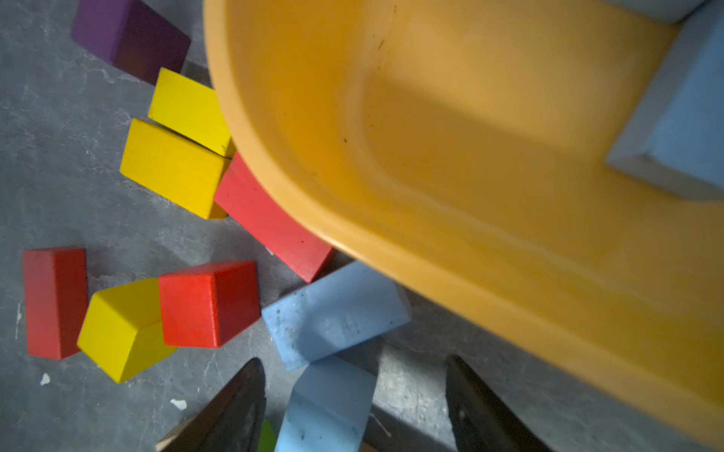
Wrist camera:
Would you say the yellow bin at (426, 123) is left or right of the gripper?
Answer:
Right.
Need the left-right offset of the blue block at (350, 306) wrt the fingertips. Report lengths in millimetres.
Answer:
2 mm left.
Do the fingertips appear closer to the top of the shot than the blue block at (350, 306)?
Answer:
No.
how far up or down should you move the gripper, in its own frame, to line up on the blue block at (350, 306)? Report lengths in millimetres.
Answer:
14 mm up.
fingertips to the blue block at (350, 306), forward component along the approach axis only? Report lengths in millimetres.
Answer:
15 mm.
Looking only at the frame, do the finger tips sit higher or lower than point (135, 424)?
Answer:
Higher.
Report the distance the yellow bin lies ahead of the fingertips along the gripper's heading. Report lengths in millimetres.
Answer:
47 mm.
